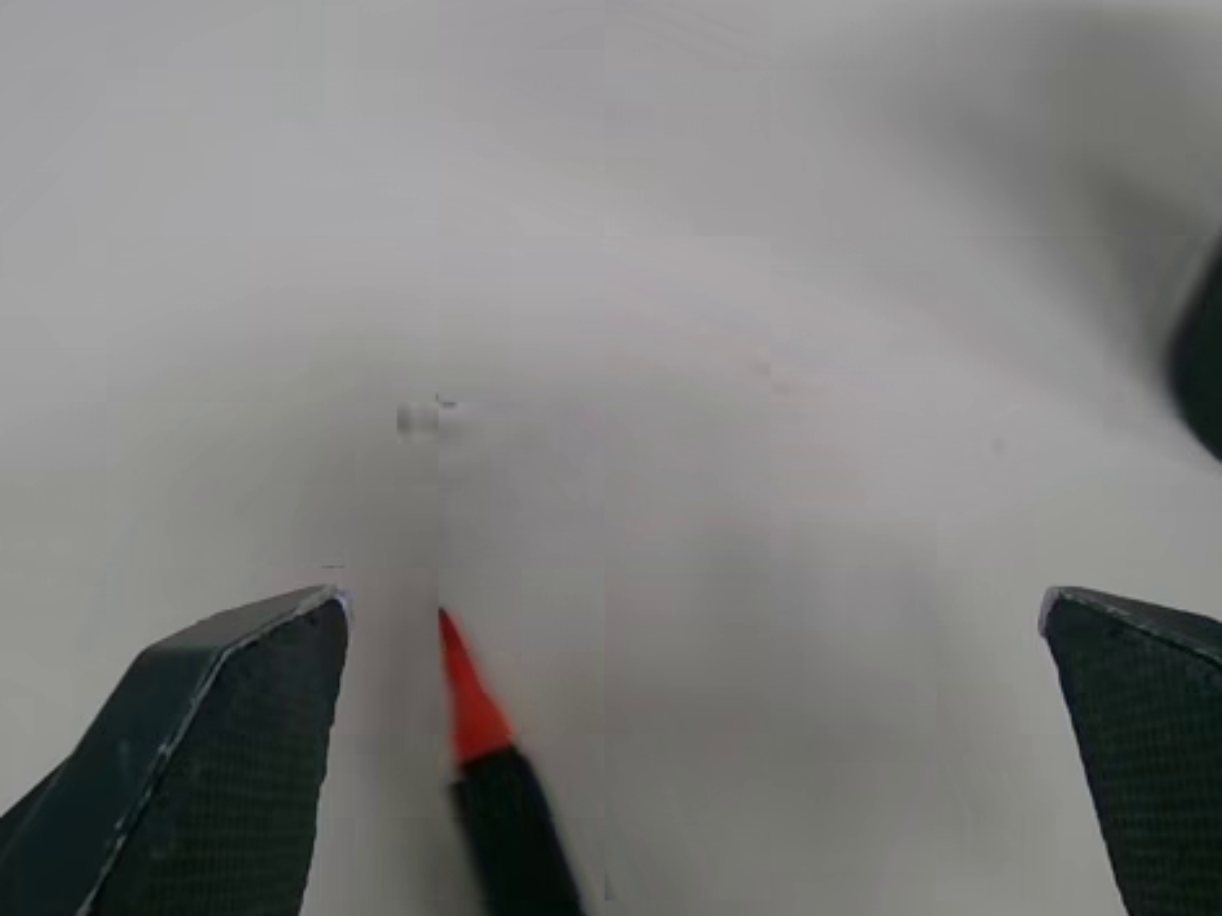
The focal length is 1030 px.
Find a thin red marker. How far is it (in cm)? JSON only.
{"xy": [515, 865], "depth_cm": 14.5}
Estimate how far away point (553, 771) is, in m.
0.153
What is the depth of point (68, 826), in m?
0.061
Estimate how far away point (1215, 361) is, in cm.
18.8
